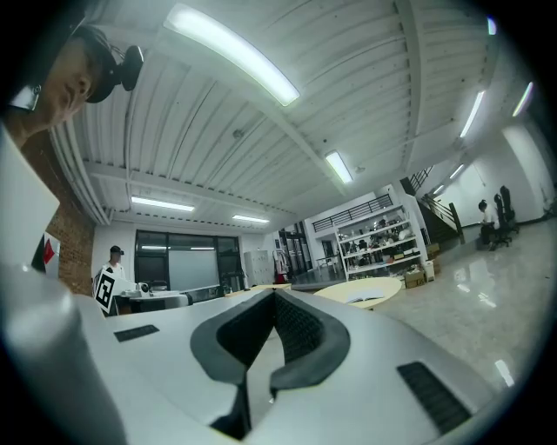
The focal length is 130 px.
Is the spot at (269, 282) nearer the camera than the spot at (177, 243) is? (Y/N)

N.

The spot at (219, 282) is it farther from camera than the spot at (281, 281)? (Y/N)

N.

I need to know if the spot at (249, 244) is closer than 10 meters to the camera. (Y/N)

Y.

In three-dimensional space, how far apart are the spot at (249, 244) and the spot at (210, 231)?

1.69 meters.

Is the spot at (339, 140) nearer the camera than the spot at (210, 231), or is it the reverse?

The spot at (339, 140).

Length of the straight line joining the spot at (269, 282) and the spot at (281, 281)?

0.82 meters.

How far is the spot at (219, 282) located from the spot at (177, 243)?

1.98 meters.

